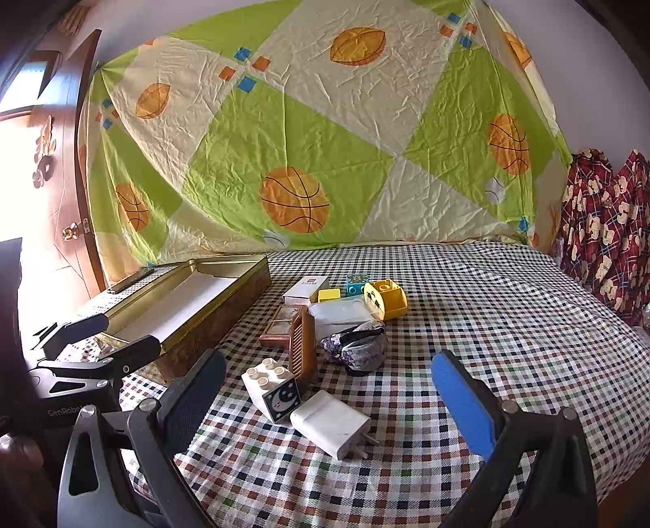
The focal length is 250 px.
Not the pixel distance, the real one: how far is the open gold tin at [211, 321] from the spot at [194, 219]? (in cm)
44.1 centimeters
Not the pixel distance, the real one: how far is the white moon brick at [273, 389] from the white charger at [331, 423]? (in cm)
4.9 centimeters
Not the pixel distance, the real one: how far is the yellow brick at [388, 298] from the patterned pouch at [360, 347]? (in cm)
9.0 centimeters
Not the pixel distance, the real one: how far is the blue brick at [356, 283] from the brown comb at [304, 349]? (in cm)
14.6 centimeters
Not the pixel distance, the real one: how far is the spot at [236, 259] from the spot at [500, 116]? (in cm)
70.4 centimeters
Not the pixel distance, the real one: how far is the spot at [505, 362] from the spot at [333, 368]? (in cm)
18.0 centimeters
